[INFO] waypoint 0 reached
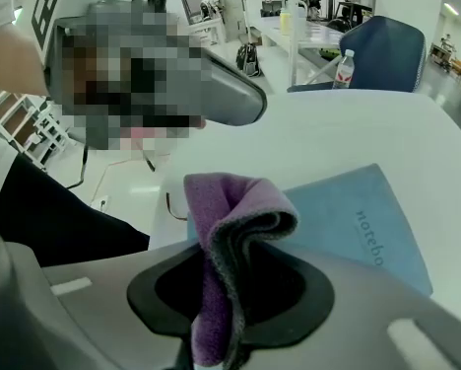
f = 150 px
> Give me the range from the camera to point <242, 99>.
Its depth is about 0.074 metres.
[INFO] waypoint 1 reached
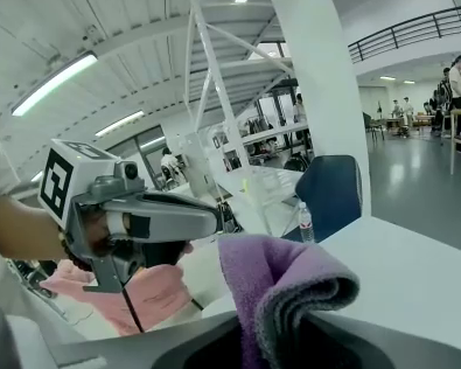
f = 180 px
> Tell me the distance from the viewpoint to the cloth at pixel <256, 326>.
Looks like 0.068 metres.
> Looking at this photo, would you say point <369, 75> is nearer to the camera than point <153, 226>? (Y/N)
N
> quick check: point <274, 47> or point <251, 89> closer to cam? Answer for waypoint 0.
point <251, 89>
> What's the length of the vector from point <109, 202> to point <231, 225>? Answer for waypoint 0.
I get 1.466 metres.
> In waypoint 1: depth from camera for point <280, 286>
0.073 metres.
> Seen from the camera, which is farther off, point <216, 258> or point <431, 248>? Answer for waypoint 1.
Point <216, 258> is further away.
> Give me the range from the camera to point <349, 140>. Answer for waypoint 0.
Point <349, 140> sits about 0.158 metres away.
